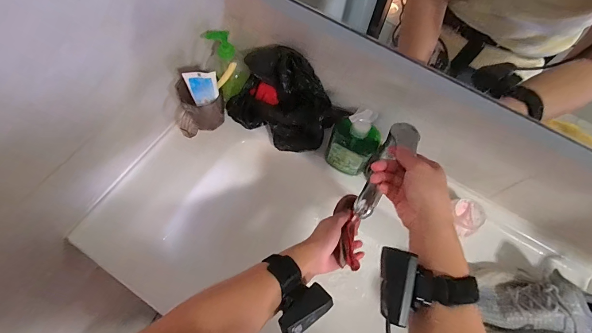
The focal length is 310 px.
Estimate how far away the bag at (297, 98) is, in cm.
59.7
